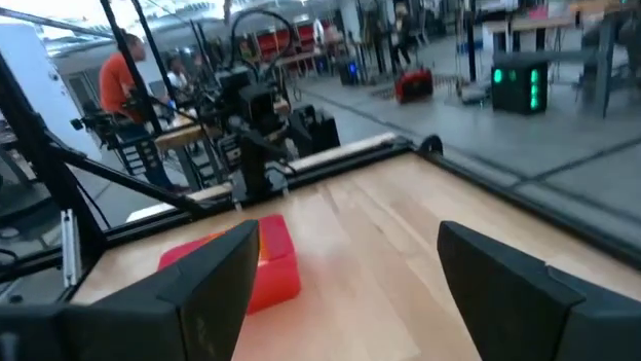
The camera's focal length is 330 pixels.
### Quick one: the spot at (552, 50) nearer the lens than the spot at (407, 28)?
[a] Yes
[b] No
a

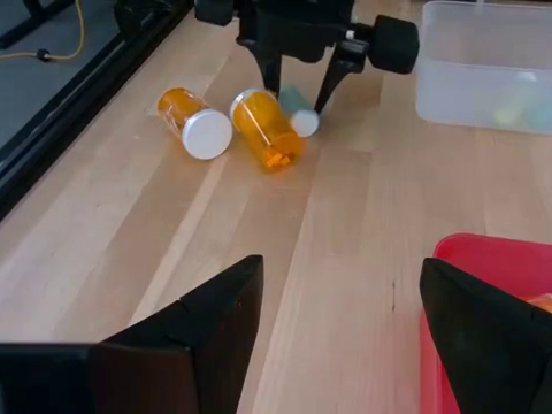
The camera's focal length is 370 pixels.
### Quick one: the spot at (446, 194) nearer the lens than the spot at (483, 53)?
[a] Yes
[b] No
a

